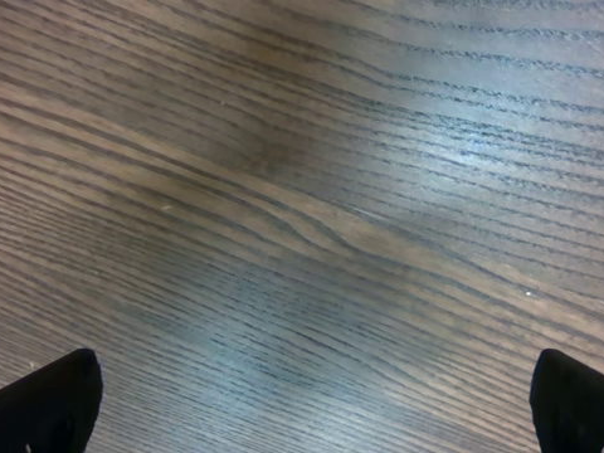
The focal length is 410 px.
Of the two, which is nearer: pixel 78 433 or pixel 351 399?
pixel 78 433

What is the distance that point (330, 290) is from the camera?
0.558 ft

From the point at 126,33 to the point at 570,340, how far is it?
214mm

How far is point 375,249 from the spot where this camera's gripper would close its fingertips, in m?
0.079

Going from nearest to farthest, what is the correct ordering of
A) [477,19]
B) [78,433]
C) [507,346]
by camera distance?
1. [78,433]
2. [477,19]
3. [507,346]

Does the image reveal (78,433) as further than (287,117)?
No

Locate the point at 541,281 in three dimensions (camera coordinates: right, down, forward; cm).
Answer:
(9.6, 2.2, 16.0)

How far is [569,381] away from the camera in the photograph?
7.6 centimetres

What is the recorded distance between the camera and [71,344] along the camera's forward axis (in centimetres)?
19.0

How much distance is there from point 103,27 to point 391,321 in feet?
0.531

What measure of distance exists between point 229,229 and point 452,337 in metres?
0.103

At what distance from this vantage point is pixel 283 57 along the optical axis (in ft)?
0.494

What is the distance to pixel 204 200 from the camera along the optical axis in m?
0.167

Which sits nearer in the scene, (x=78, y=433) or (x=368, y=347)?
(x=78, y=433)

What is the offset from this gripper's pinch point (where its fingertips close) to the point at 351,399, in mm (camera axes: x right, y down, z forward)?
(21, 43, 87)

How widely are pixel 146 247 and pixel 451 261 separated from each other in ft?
0.414

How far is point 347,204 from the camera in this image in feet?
0.528

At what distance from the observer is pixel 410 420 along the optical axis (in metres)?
0.181

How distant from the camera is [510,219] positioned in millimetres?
156

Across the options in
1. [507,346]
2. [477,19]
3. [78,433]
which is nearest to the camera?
[78,433]

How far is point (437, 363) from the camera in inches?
6.82

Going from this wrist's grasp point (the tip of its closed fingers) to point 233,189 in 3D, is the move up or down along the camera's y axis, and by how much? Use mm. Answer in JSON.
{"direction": "up", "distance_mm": 49}

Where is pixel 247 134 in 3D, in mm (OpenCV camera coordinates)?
(-21, -36, 159)

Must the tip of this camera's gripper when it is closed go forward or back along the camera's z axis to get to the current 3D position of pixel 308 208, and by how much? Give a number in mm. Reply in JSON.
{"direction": "forward", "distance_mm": 68}

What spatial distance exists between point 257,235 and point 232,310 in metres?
0.036

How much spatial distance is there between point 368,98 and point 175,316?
4.80 inches

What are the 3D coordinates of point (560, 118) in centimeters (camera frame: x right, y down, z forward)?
(9.4, -3.9, 14.5)
